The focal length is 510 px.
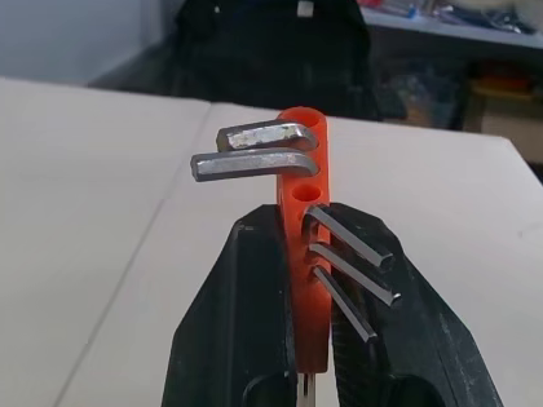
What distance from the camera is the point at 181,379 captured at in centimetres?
6.3

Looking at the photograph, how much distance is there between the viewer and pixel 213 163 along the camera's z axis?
8.1cm

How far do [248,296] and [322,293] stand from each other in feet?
0.07

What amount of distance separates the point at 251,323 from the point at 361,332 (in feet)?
0.05

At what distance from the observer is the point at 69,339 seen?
31.2 cm

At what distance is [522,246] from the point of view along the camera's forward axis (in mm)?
455

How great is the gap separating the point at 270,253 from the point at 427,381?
0.03 meters

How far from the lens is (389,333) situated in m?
0.07

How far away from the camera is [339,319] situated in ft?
0.25

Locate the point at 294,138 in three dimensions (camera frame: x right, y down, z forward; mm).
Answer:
(4, -11, 86)

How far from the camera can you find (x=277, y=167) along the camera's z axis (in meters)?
0.08

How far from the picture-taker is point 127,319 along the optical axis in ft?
1.08

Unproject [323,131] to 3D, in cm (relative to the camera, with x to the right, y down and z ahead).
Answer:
(0.9, -1.3, 9.0)

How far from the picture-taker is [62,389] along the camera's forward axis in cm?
28.3

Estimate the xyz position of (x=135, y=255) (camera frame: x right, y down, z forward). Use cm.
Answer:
(-10.3, 3.9, 38.5)
